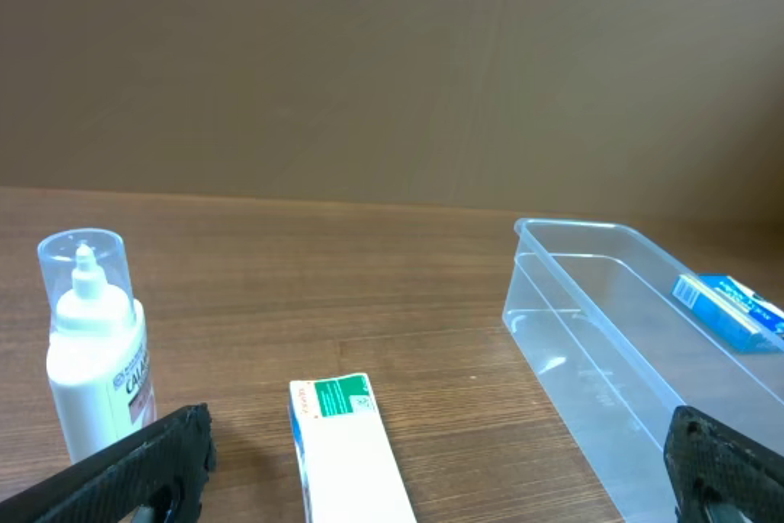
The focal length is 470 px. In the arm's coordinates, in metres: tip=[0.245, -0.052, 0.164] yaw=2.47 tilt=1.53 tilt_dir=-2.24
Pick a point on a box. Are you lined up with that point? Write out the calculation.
Box: at (349, 472)
Spot straight below the gripper: below the image
Gap right in the image ≈ -0.033 m
Gap up in the image ≈ 0.098 m
Image right, in the arm's axes = (cos(yaw), sin(yaw)) = (cos(2.47), sin(2.47)) = (-0.783, 0.622)
Image up, in the arm's axes = (-sin(yaw), cos(yaw)) = (-0.622, -0.783)
Move = gap right × image right + gap up × image up = -0.033 × (-0.783, 0.622) + 0.098 × (-0.622, -0.783) = (-0.035, -0.097) m
Target = tip + move = (0.245, -0.052) + (-0.035, -0.097) = (0.210, -0.149) m
Distance to move = √((-0.035)² + (-0.097)²) = 0.103 m
Lined up (within 0.02 m)? 0.103 ≥ 0.02, so no
